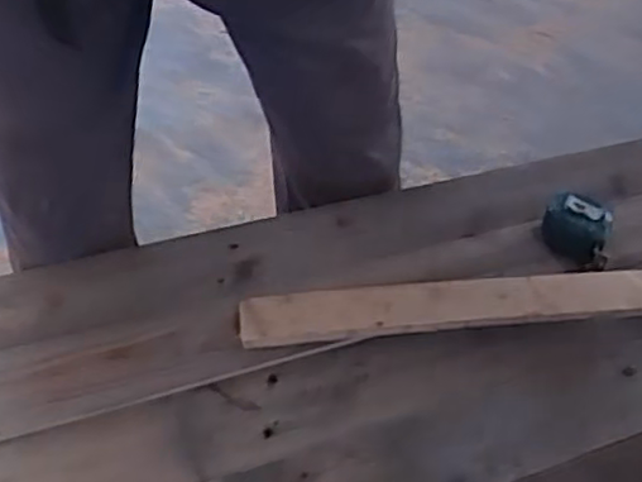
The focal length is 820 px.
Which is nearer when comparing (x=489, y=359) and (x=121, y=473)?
(x=121, y=473)

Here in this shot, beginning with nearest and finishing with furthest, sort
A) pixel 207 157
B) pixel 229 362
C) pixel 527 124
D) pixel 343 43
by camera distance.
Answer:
pixel 229 362, pixel 343 43, pixel 207 157, pixel 527 124

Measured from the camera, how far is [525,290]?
0.71 m

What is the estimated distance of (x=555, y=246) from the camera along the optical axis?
30.69 inches

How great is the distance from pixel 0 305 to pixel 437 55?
1.69m

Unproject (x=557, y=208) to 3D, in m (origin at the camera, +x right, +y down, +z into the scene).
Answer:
(0.227, -0.032, 0.785)

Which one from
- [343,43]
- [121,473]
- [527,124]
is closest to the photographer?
[121,473]

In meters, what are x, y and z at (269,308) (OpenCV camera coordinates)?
(-0.042, 0.055, 0.678)

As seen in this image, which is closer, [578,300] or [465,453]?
[465,453]

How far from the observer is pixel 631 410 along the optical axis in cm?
64.3

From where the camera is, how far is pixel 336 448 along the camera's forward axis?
0.60 meters

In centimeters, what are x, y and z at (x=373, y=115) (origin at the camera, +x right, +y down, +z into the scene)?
(5.4, -13.0, 84.8)

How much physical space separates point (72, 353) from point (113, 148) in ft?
0.65

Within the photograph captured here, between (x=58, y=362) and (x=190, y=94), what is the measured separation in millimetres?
1436

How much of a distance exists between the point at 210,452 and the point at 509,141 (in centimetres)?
153.6

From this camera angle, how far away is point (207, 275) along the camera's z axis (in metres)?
0.73

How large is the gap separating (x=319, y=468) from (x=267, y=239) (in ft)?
0.79

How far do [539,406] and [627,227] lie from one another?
1.099 ft

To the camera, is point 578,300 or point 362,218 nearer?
point 578,300

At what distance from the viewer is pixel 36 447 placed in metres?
0.58

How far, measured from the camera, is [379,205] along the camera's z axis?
82.5 cm

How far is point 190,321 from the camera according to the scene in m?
0.68

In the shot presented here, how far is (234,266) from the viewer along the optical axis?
73.2 centimetres
